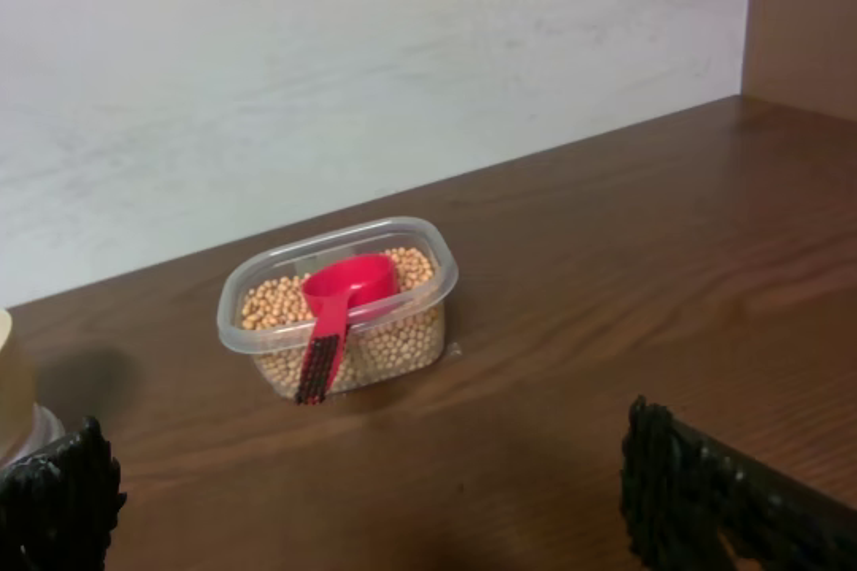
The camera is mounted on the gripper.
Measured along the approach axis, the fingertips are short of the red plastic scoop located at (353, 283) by 0.250 meters.
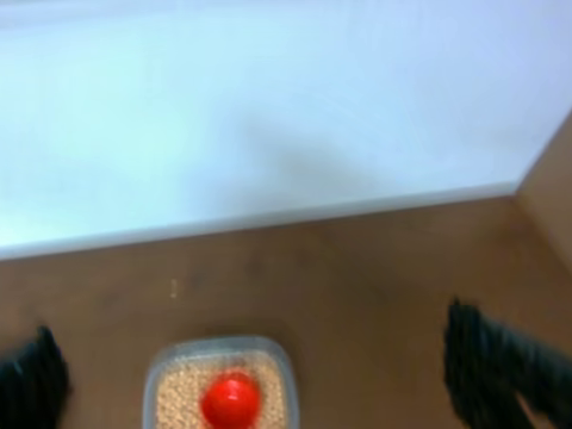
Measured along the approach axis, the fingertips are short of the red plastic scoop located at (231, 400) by 0.224 meters.
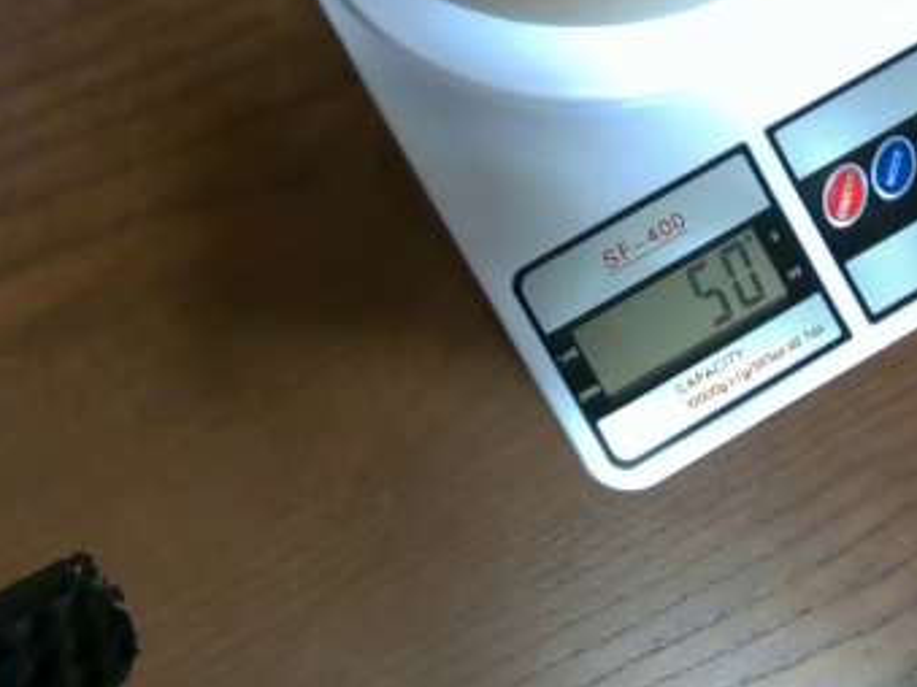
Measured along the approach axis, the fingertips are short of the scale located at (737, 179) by 0.137 meters.
